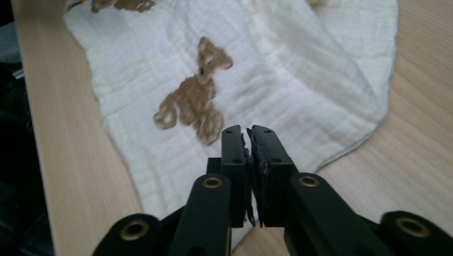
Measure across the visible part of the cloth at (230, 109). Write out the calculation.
True span ≈ 20.3 cm
Edge pixels: (100, 109), (387, 109)
Span in the image = 387 - 100 = 287 px
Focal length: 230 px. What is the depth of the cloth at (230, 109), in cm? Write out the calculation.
Depth = focal length × true span / span in the image = 230 × 20.3 / 287 = 16.3 cm
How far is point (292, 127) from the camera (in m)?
0.151
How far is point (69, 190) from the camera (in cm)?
15.0
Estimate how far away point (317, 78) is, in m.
0.167
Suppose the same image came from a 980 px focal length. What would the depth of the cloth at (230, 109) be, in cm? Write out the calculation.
Depth = focal length × true span / span in the image = 980 × 20.3 / 287 = 69.3 cm
